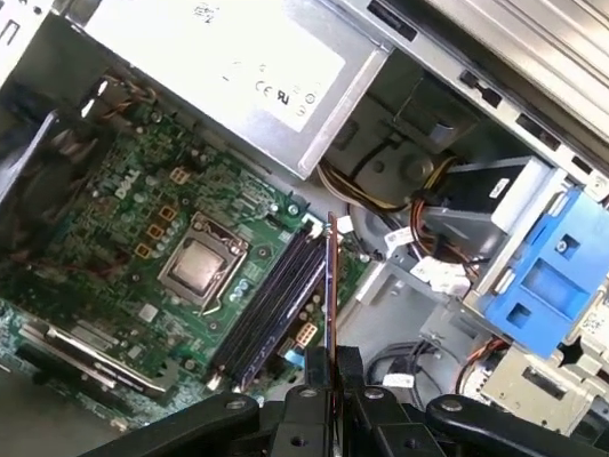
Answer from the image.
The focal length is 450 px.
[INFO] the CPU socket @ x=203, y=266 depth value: 14.4 inches.
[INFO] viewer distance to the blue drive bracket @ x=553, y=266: 9.2 inches.
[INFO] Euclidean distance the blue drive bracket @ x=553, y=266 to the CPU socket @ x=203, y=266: 9.8 inches.
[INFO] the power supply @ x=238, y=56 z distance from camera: 8.8 inches.
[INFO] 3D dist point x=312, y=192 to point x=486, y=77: 7.3 inches.
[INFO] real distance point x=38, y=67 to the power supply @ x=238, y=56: 3.9 inches.
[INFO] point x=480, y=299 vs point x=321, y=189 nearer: Point x=480, y=299.
